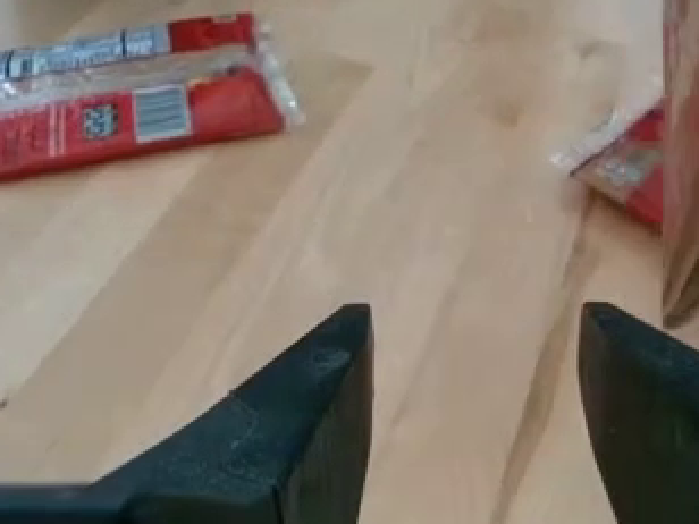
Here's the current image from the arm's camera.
[request] camera to the surface at (87, 423) distance pls
[reply] 11.4 inches.
[request] what is distance of the surface at (155, 178) to the camera
[reply] 14.7 inches.
[request] Is it the surface at (657, 100) or the surface at (278, 298) that's farther from the camera?
[reply] The surface at (657, 100).
[request] Tell me how far it is between the surface at (436, 148) and the surface at (44, 252).
[reply] 7.7 inches.
[request] When you look at this picture and think about how far things are from the camera, which would you say is nearer, the surface at (284, 291) or the surface at (436, 148)?
[reply] The surface at (284, 291).
[request] How far does the camera sit from the surface at (44, 252)?
[reply] 13.6 inches.
[request] Report the point-to-point distance between the surface at (87, 423) and the surface at (278, 298).
[reply] 3.5 inches.
